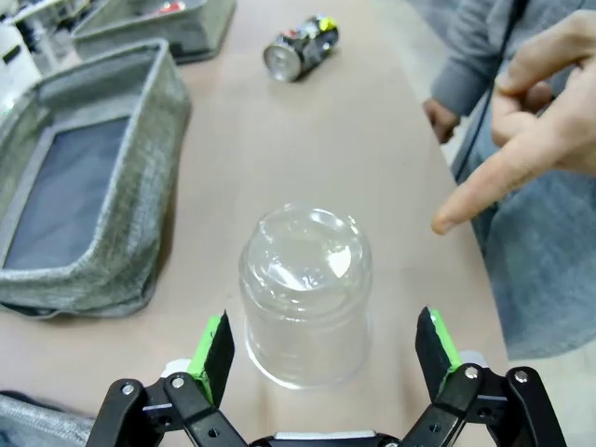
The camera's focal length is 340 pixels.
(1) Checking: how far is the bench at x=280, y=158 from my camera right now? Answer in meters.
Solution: 0.319
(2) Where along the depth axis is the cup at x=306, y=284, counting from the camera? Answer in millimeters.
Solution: 139
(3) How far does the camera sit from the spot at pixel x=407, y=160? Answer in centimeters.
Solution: 31.2
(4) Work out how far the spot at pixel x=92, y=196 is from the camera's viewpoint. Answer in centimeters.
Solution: 30.1
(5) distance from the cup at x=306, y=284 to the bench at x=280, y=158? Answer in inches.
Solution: 8.0
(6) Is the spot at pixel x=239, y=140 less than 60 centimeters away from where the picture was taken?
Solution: Yes.
